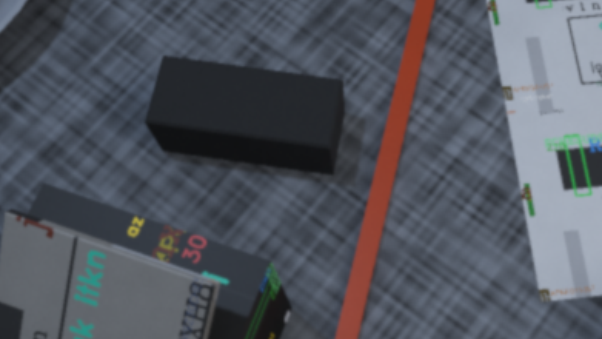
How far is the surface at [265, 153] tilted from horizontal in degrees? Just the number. 90
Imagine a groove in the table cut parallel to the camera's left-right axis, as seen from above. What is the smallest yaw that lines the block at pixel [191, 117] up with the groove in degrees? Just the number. 11
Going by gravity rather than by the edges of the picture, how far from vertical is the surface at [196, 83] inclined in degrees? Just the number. 90
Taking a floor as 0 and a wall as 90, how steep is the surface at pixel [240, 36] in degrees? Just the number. 0
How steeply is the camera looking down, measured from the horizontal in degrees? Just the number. 67
